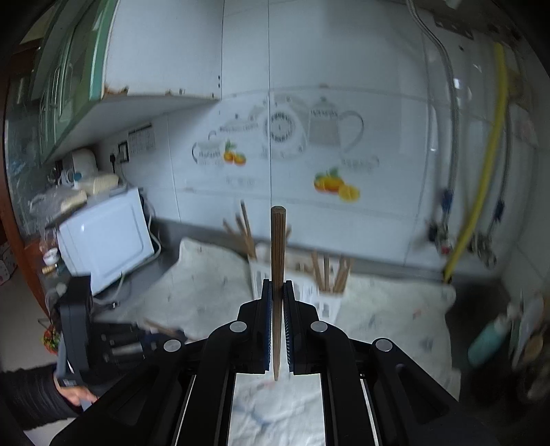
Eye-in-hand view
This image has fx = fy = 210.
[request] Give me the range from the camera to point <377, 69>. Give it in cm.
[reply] Roughly 27.4 cm from the viewpoint.
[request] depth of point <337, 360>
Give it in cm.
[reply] Its depth is about 6.1 cm.
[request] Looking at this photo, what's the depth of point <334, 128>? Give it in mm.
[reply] Looks like 365 mm.
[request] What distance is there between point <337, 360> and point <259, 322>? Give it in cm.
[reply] It's about 3.6 cm.
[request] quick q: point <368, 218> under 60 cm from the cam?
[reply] Yep
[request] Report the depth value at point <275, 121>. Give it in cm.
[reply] Looks like 40.4 cm.
